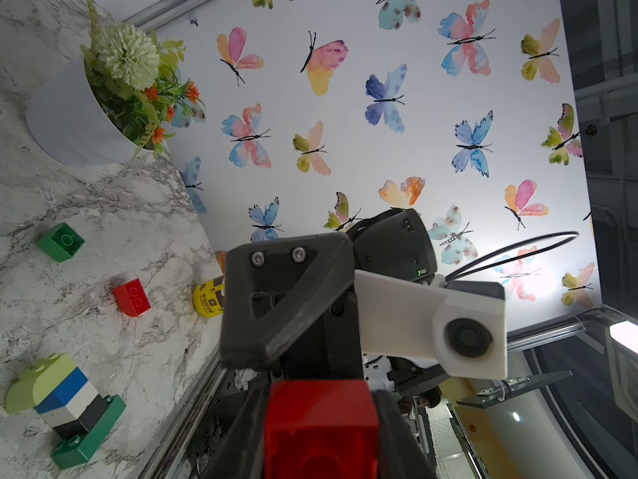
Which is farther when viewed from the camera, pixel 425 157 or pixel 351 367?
pixel 425 157

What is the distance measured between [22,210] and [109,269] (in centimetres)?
12.2

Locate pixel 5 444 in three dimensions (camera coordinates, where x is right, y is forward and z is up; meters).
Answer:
(-0.287, 0.249, -0.175)

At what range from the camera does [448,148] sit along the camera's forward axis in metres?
0.71

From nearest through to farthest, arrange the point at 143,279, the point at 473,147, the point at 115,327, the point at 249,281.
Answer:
1. the point at 249,281
2. the point at 115,327
3. the point at 143,279
4. the point at 473,147

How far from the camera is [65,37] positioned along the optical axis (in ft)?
1.54

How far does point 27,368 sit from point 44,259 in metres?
0.12

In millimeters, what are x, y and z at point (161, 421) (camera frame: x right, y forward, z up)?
(-241, 420, -260)

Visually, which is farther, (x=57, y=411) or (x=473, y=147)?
(x=473, y=147)

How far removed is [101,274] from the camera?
400 mm

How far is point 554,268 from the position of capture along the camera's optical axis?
0.78 metres

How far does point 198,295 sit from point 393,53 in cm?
67.2

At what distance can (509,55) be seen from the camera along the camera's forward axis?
0.65 meters

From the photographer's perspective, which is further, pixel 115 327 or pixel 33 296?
pixel 115 327

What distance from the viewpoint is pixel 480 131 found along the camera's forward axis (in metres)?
0.69

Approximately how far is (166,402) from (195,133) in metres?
0.58

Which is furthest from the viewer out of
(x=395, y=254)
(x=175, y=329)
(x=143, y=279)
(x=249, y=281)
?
(x=175, y=329)

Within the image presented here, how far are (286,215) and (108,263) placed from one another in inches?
17.02

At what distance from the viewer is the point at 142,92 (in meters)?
0.36

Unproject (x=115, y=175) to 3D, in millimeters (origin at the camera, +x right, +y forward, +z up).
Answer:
(-357, 484, 105)

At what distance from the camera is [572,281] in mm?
782

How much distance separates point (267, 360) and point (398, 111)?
72.0cm

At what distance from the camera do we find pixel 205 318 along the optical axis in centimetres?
61.2
